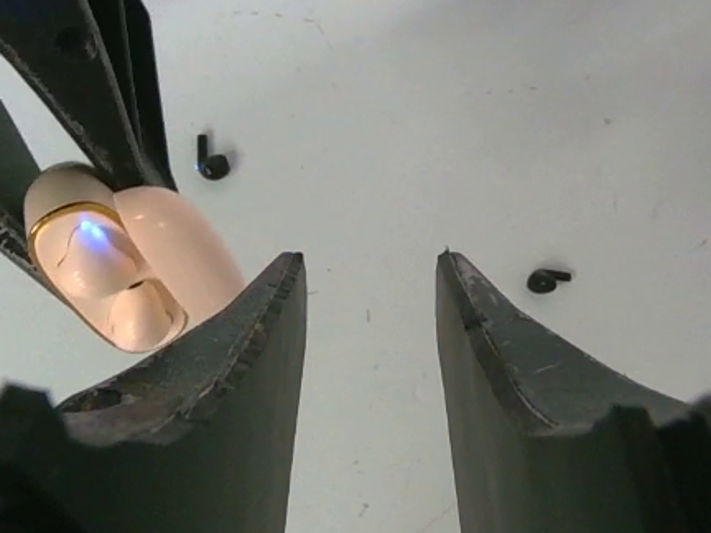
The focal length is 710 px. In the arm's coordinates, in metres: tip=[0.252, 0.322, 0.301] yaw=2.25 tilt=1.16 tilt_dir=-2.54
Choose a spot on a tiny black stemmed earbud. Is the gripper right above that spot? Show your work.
Tiny black stemmed earbud: at (214, 165)
Where the gripper would land: (288, 338)
Error right in the picture ≈ -0.048 m
Error up in the picture ≈ 0.101 m
Picture right, in the arm's axes = (cos(yaw), sin(yaw)) = (cos(2.25), sin(2.25)) = (-0.628, 0.778)
Picture up, in the arm's axes = (-sin(yaw), cos(yaw)) = (-0.778, -0.628)
Move = error right * picture right + error up * picture up = -0.048 * (-0.628, 0.778) + 0.101 * (-0.778, -0.628) = (-0.048, -0.101) m
Target = tip + move = (0.252, 0.322) + (-0.048, -0.101) = (0.204, 0.221) m
Length of the move = sqrt((-0.048)^2 + (-0.101)^2) = 0.112 m
Lined up (within 0.02 m)? 0.112 >= 0.02, so no
